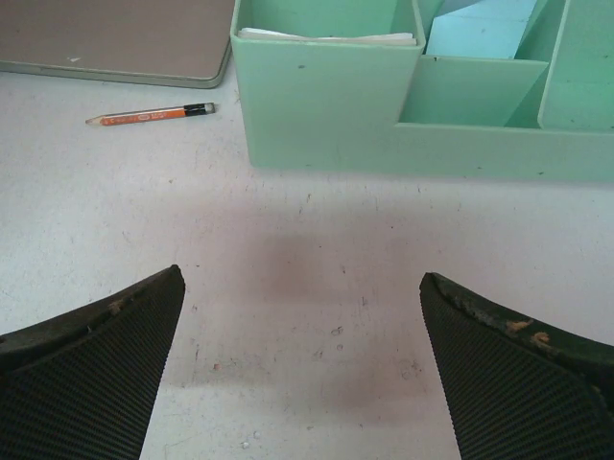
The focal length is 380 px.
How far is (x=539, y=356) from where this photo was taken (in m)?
0.071

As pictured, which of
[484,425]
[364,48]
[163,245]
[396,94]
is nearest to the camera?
[484,425]

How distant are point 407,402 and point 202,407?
0.096 metres

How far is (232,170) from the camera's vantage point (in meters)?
0.240

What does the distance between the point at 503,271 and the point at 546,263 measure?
0.092ft

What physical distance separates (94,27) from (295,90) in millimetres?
205

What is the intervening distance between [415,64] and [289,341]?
0.145 meters

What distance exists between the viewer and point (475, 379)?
94 mm

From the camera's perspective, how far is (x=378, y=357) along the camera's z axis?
0.623 ft

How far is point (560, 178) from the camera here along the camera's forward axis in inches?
9.60

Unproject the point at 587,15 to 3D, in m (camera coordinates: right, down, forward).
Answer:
(0.141, -0.110, 0.190)

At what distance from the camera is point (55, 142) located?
0.245m

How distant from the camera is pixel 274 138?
0.693ft

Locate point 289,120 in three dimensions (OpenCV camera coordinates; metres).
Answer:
(-0.009, -0.060, 0.200)

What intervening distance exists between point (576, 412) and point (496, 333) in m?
0.022

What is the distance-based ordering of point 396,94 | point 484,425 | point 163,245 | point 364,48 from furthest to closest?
point 163,245 → point 396,94 → point 364,48 → point 484,425

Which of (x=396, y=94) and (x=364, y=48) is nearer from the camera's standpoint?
(x=364, y=48)

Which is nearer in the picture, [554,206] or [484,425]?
[484,425]

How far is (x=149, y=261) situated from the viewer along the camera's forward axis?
0.686 ft

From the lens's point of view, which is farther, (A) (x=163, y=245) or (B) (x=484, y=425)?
(A) (x=163, y=245)

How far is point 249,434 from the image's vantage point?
171mm

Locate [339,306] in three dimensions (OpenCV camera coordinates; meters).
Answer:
(0.018, 0.038, 0.202)

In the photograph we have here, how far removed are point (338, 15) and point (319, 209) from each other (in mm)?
107
